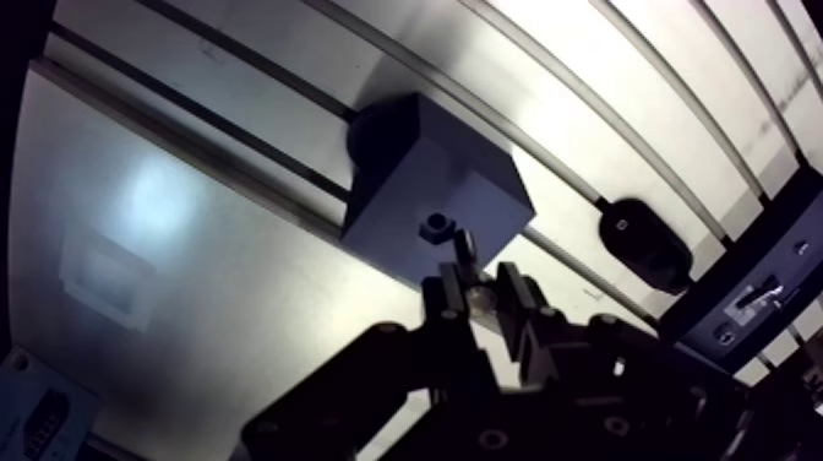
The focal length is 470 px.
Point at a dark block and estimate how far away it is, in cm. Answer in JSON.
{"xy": [435, 171], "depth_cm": 22.3}
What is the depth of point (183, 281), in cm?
34.5
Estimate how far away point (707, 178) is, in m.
0.29
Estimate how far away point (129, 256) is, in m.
0.33
